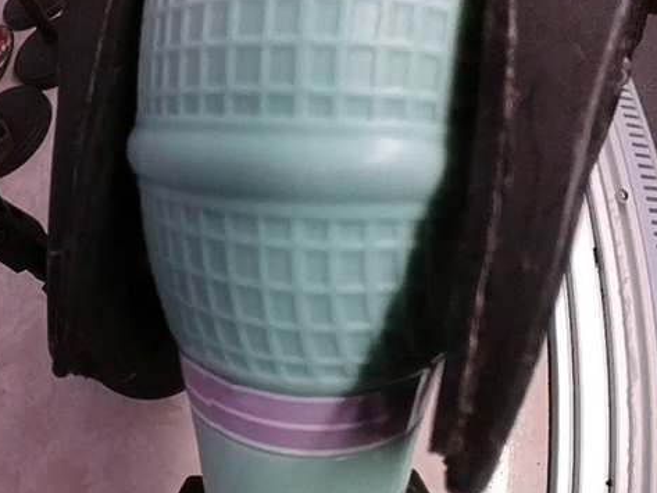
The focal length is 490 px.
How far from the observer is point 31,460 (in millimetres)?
293

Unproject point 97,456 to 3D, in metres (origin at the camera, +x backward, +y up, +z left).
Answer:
(-0.296, -0.148, 0.160)

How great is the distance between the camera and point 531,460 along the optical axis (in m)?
0.286

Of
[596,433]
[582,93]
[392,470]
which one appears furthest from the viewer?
[596,433]

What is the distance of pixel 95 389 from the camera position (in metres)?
0.315

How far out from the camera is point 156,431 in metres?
0.304

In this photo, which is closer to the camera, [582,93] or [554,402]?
[582,93]

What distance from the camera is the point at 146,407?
310 mm

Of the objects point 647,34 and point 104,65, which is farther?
point 647,34

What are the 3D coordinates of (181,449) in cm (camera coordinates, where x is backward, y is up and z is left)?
(-29.8, -13.6, 9.7)

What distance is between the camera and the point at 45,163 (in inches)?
15.71

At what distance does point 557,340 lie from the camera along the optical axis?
0.318 metres

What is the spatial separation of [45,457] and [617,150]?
52.4cm

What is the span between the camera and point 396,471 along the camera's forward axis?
0.061 meters

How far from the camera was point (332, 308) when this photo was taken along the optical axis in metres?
0.050

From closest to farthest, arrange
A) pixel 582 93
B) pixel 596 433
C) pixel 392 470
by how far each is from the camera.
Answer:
pixel 582 93 → pixel 392 470 → pixel 596 433

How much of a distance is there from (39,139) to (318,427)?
46.2 cm

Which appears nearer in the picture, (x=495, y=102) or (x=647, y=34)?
(x=495, y=102)

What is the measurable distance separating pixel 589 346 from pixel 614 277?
6.0 centimetres

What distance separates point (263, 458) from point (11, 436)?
1.169 ft

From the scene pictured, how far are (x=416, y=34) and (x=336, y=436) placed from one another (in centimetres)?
4.5

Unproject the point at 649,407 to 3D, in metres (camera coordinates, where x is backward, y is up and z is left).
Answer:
(-0.291, -0.114, -0.234)
